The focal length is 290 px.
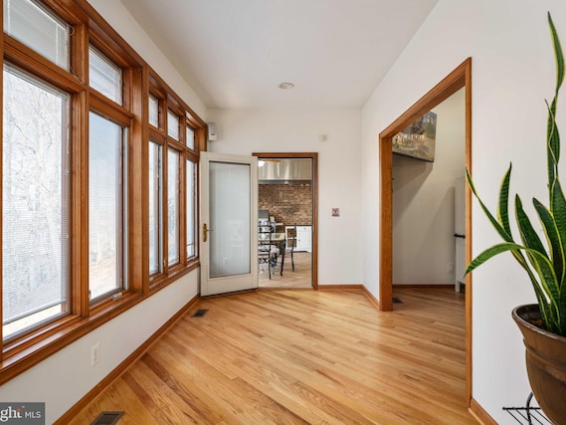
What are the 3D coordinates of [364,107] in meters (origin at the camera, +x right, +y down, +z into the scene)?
(1.20, -1.53, 4.19)

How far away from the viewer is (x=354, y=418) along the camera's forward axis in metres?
1.61

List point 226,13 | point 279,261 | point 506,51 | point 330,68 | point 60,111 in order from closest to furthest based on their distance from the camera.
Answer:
point 506,51, point 60,111, point 226,13, point 330,68, point 279,261

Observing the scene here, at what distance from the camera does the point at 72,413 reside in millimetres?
1673

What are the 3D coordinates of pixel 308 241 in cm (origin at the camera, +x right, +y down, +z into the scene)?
(76, 84, 837)

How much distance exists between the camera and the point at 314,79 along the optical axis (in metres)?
3.34

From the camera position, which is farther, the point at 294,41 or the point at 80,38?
the point at 294,41

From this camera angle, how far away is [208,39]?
2596 millimetres

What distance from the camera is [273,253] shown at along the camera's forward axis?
5535mm

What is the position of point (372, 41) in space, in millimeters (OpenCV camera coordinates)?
(808, -1537, 2574)

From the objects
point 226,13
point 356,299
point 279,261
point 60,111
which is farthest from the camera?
point 279,261

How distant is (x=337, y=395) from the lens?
5.97ft

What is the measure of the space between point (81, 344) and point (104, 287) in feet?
1.70

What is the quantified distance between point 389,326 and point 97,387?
2483mm

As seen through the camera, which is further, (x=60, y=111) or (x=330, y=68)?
(x=330, y=68)

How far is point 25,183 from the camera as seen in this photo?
1536 mm

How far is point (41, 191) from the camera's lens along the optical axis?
1.64m

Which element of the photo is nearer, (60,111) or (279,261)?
(60,111)

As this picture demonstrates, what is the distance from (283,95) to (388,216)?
6.78 ft

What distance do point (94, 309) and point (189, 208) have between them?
2.12m

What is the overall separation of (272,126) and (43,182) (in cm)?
317

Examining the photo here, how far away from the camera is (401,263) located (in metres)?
4.38

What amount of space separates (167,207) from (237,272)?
5.34 feet
